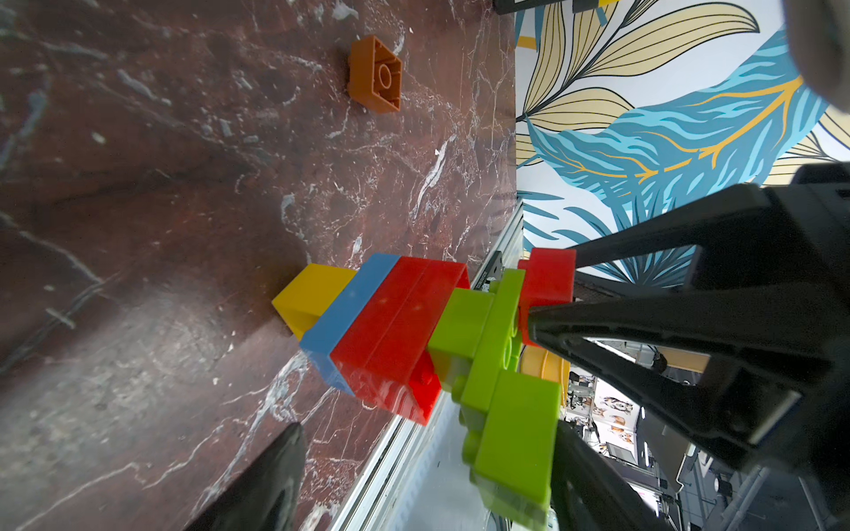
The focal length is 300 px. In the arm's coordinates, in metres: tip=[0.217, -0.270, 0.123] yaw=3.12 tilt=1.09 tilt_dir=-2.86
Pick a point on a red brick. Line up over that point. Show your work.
Red brick: at (548, 275)
Spot straight below the gripper: (424, 432)
Gap right in the picture ≈ 0.061 m
Gap up in the picture ≈ 0.038 m
Picture right, in the arm's axes = (cos(yaw), sin(yaw)) = (cos(3.12), sin(3.12)) = (-1.000, 0.022)
Picture up, in the arm's axes = (-sin(yaw), cos(yaw)) = (-0.022, -1.000)
Move = gap right × picture right + gap up × picture up = 0.061 × (-1.000, 0.022) + 0.038 × (-0.022, -1.000) = (-0.062, -0.037) m
New position = tip + move = (0.217, -0.270) + (-0.062, -0.037) = (0.155, -0.307) m
Distance to move = √((-0.062)² + (-0.037)²) = 0.072 m
Lined up before the move (within 0.02 m)? 0.072 ≥ 0.02, so no
